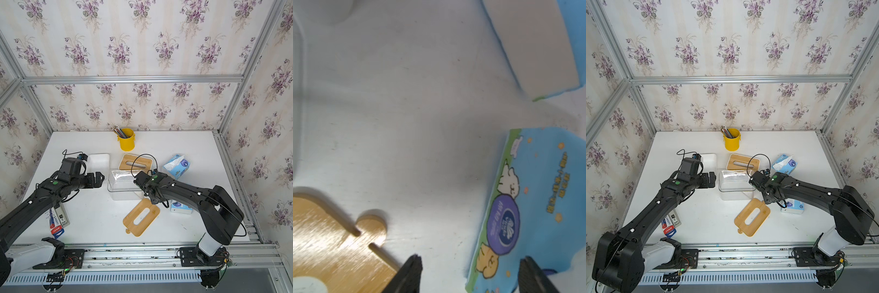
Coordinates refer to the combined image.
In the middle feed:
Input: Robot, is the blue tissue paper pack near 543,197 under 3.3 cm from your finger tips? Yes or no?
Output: No
